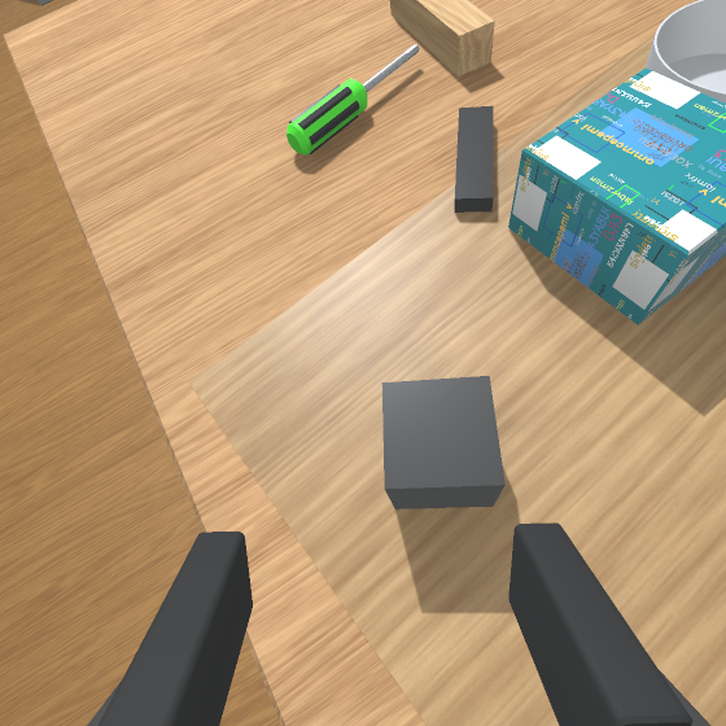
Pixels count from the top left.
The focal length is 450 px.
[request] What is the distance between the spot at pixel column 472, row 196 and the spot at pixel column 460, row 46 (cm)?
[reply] 10.6
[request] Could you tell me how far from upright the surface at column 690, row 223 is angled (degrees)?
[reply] 90
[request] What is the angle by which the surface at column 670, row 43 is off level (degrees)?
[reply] 78
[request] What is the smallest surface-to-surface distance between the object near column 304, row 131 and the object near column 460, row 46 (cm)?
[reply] 1.2
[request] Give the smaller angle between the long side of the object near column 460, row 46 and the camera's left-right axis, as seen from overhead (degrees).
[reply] 65
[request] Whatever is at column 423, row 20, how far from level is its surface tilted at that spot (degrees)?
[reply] 90
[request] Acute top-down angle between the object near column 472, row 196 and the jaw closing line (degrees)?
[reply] 81
